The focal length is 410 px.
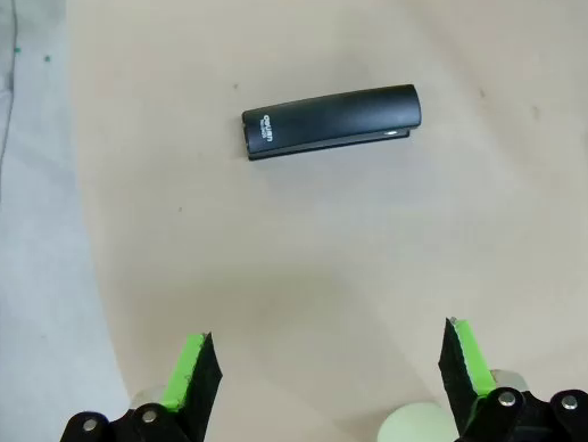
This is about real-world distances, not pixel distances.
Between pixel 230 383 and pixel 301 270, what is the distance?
0.106 metres

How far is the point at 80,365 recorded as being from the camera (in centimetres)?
110.1

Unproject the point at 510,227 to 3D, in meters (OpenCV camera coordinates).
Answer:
(0.180, 0.006, 0.311)

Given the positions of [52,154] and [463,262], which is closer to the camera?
[463,262]

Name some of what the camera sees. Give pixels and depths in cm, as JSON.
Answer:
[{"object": "stapler", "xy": [329, 121], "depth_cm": 24.8}]

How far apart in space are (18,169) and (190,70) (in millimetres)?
1078

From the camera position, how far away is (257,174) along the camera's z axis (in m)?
0.291

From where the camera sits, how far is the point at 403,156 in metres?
0.299

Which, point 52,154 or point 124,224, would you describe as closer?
point 124,224

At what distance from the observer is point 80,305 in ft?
3.570

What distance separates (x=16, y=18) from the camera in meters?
1.011

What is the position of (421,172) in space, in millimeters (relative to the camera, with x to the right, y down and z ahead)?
(97, -36, 301)

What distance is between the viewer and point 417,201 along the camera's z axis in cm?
30.2

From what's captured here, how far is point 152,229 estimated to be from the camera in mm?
289

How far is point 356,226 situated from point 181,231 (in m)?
0.128

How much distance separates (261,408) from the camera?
1.001 ft

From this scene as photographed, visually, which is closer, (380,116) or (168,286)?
(380,116)

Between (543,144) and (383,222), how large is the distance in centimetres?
16.5
